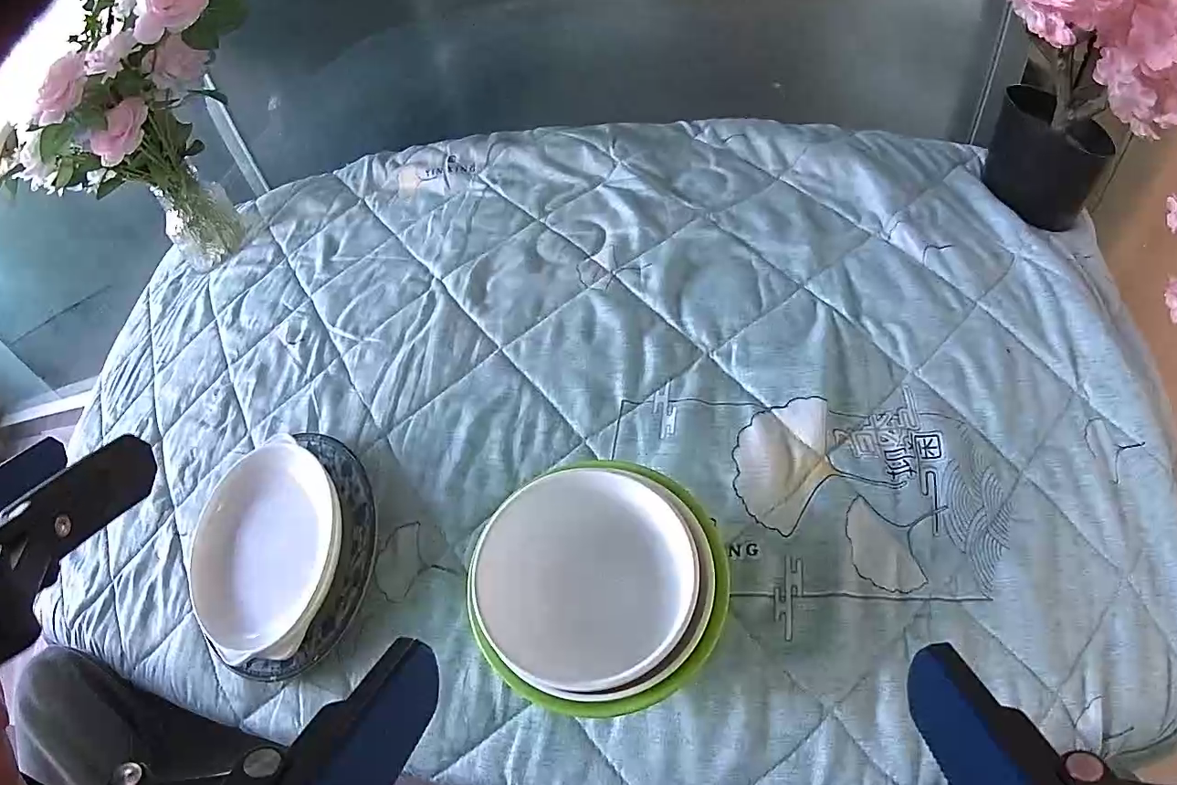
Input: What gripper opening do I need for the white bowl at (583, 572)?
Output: 10.4 centimeters
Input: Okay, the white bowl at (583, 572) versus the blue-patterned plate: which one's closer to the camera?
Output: the white bowl
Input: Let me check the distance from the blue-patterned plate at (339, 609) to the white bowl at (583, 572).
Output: 17.5 centimeters
